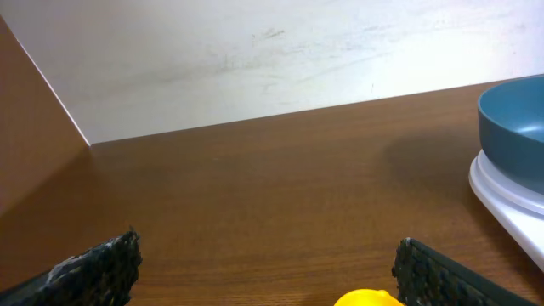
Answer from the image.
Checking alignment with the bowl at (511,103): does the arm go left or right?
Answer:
right
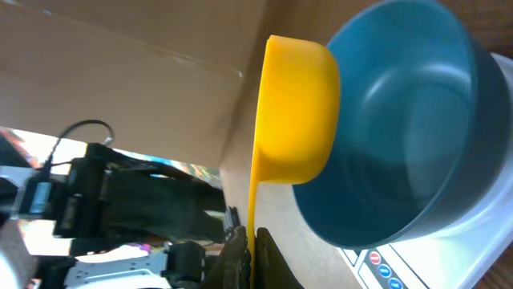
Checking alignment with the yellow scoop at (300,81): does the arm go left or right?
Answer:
right
